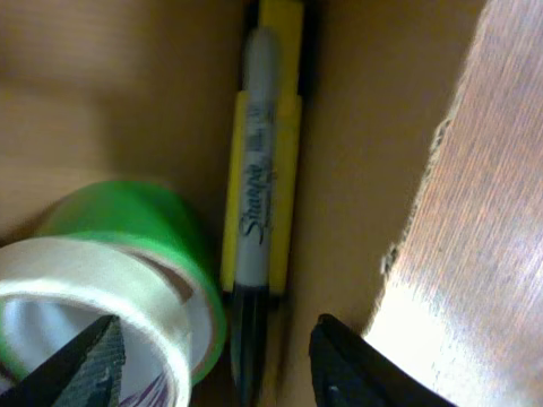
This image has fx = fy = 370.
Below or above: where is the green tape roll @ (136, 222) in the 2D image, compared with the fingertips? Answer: Above.
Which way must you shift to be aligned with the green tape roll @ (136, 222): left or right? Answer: Left.
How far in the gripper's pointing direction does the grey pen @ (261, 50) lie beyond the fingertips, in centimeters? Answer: Approx. 6.6 centimeters.
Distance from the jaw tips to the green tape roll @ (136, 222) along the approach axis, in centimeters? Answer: Approx. 5.0 centimeters.
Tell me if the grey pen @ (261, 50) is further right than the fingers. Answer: Yes.
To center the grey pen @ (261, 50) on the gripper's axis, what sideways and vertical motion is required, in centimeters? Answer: Right: 1.4 centimeters and up: 6.4 centimeters.
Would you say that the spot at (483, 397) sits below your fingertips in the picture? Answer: Yes.
